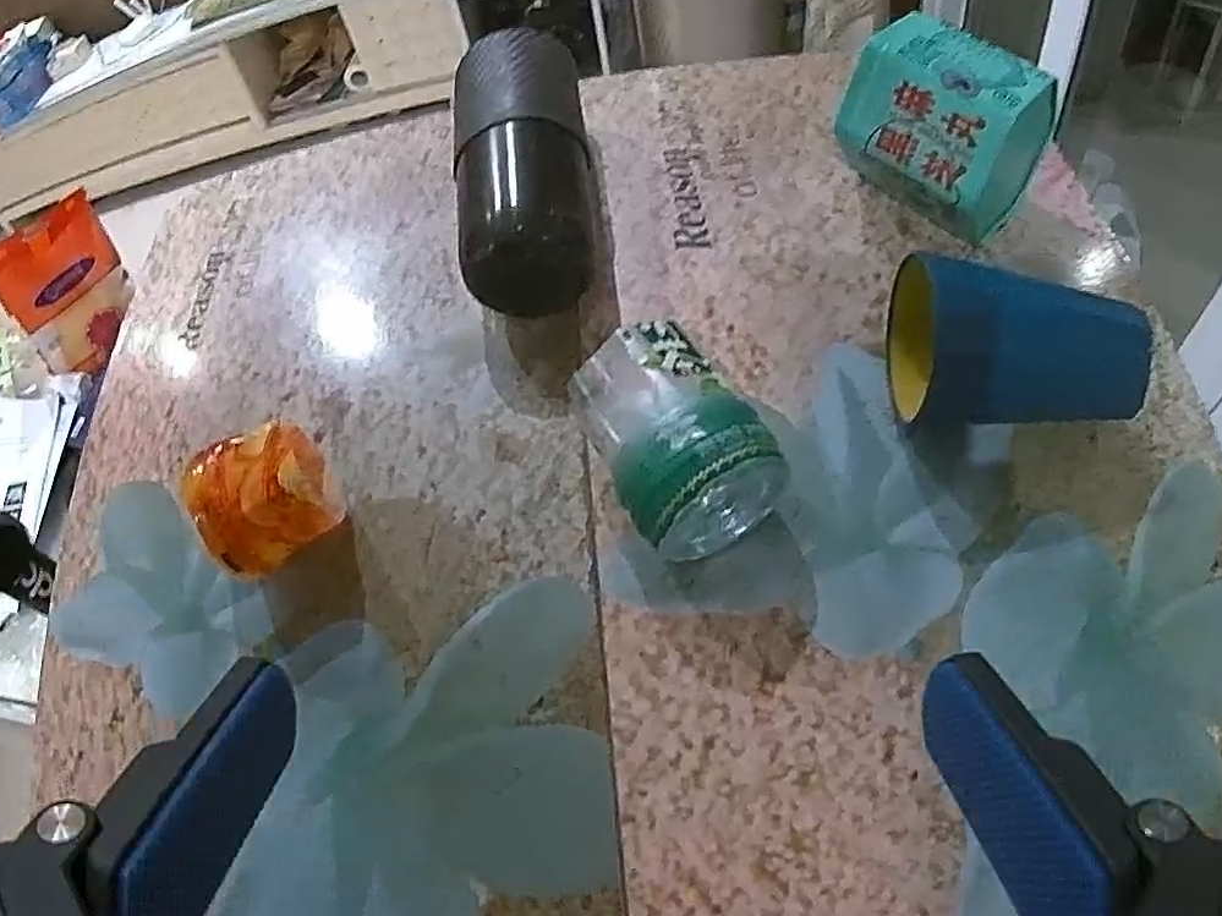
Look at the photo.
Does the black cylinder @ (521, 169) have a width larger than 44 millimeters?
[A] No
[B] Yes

[B] Yes

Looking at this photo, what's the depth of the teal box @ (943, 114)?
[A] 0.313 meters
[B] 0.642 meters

[A] 0.313 meters

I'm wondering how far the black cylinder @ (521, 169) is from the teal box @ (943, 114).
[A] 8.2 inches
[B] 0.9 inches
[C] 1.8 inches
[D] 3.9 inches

[A] 8.2 inches

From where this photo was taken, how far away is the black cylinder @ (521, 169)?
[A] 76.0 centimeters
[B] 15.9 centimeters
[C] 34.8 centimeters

[C] 34.8 centimeters

